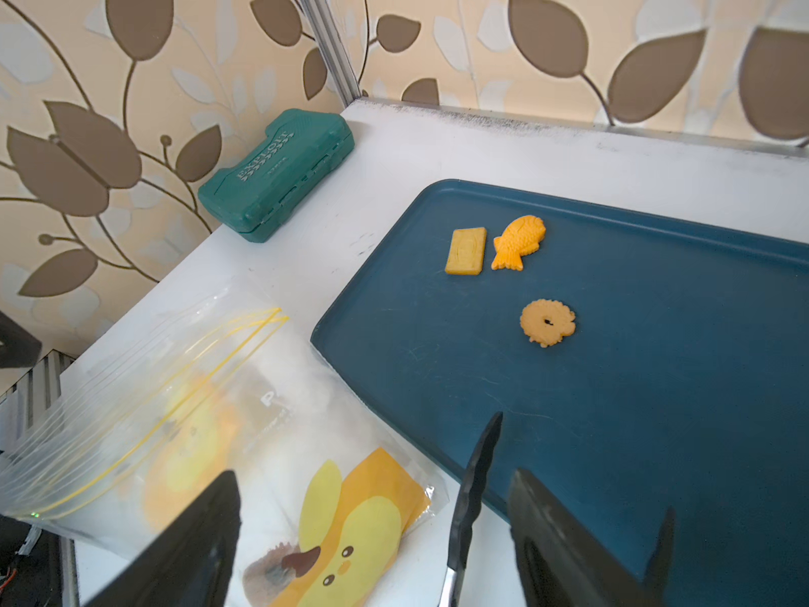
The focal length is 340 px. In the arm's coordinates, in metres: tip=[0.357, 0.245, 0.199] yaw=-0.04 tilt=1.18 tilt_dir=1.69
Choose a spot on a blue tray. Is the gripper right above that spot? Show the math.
Blue tray: at (662, 421)
Where the gripper would land: (464, 551)
Error right in the image ≈ 0.140 m
Error up in the image ≈ 0.065 m
Image right, in the arm's axes = (cos(yaw), sin(yaw)) = (cos(-0.04), sin(-0.04)) = (0.999, -0.040)
Image up, in the arm's axes = (-sin(yaw), cos(yaw)) = (0.040, 0.999)
Move = error right × image right + error up × image up = 0.140 × (0.999, -0.040) + 0.065 × (0.040, 0.999) = (0.142, 0.059) m
New position = tip + move = (0.357, 0.245) + (0.142, 0.059) = (0.499, 0.304) m
Length of the move = √(0.142² + 0.059²) = 0.154 m
Lined up (within 0.02 m)? 0.154 ≥ 0.02, so no
